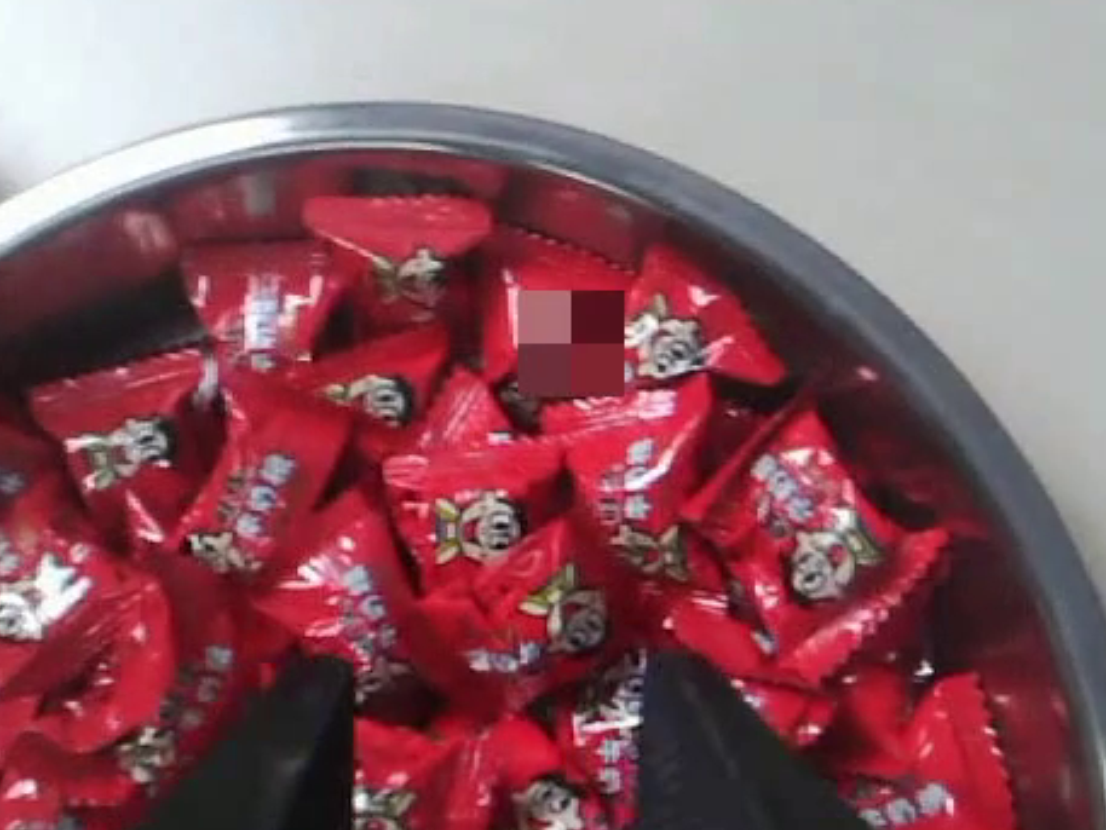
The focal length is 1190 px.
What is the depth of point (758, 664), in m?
0.184
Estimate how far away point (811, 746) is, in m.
0.180
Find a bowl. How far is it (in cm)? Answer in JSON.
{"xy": [1017, 613], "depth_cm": 17.4}
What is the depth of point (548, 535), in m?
0.176
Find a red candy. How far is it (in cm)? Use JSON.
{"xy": [262, 298], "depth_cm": 20.8}
